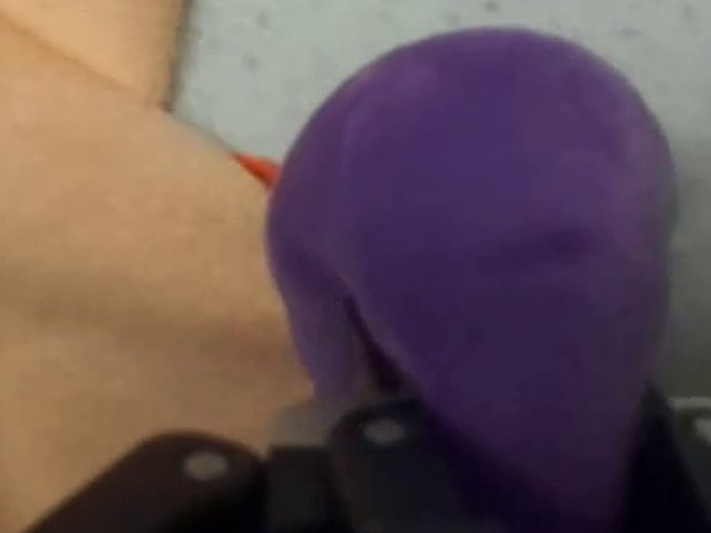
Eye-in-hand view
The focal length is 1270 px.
Prompt: Given the spot at (343, 303) and the spot at (73, 298), return the one closer to the camera.
Response: the spot at (343, 303)

Prompt: Given the spot at (269, 497) and the spot at (384, 362), return the one closer to the camera.
Response: the spot at (269, 497)

Prompt: Given the spot at (506, 369) and the spot at (358, 12), return the one closer to the camera.
Response: the spot at (506, 369)

Prompt: Work out how far the spot at (457, 442) is from the camera's viewpoint.
Response: 5.4 inches

